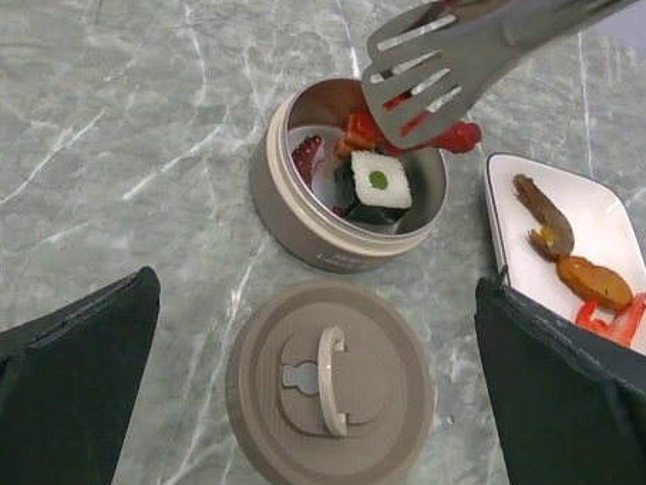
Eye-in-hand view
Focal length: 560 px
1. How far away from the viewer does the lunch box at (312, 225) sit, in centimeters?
30.1cm
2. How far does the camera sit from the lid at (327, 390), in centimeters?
27.1cm
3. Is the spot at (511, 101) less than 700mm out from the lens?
yes
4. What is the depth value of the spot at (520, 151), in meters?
0.481m
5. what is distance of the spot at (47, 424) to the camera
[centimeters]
9.7cm
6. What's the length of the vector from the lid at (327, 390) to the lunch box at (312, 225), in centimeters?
8.6cm
